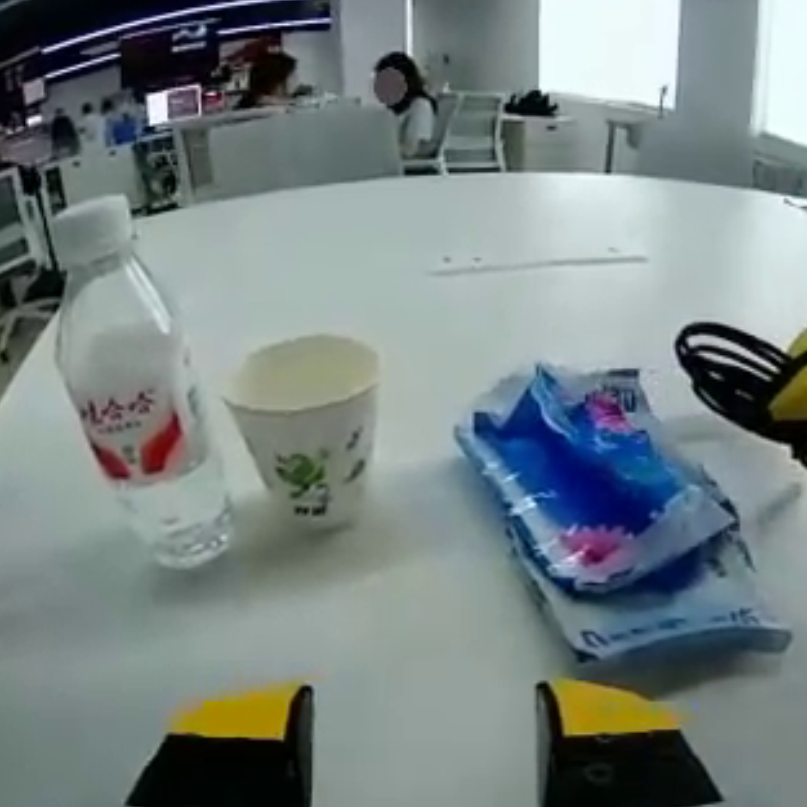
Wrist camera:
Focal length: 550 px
[request] In this gripper camera view, is the paper cup too wide to fit between fingers that open to 0.04 m? Format: JSON
[reply] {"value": true}
[request] To place the bottle at the paper cup, which direction across the image would it travel, left or right? Format: JSON
[reply] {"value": "right"}
[request] In the photo, does the pack lie right or left of the bottle? Format: JSON
[reply] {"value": "right"}
